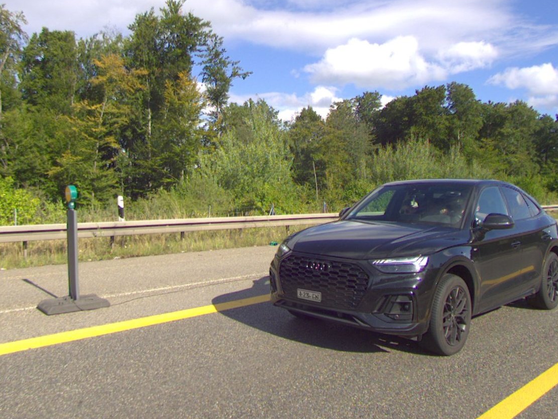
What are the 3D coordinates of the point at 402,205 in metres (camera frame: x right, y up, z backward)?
(1.68, 0.06, -7.25)

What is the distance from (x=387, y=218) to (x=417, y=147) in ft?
166

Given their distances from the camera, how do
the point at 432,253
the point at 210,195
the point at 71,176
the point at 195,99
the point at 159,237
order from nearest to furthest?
the point at 432,253, the point at 159,237, the point at 210,195, the point at 71,176, the point at 195,99

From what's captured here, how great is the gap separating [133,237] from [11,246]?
2.79m

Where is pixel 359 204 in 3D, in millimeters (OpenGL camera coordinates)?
(992, 67, -6536)

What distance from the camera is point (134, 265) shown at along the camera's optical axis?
30.4 feet

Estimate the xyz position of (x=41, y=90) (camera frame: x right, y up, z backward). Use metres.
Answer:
(-33.27, 16.05, -65.82)

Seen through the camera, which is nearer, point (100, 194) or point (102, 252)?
point (102, 252)

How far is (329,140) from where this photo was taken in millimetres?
71745

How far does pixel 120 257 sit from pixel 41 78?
65.7m

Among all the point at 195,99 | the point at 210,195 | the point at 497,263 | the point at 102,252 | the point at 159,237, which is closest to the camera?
the point at 497,263

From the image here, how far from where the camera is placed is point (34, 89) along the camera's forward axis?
65.0 metres

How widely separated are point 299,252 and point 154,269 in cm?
442

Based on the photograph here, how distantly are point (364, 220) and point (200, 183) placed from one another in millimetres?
25592

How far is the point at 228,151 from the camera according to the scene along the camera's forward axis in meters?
38.4

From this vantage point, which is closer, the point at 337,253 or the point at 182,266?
the point at 337,253

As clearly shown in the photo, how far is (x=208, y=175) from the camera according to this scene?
3584 centimetres

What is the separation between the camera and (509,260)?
567cm

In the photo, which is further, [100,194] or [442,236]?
[100,194]

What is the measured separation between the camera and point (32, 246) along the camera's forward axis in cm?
1038

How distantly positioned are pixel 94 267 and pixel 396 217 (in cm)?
534

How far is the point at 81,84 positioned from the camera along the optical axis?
70.1 m

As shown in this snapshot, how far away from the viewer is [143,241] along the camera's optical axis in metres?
11.4
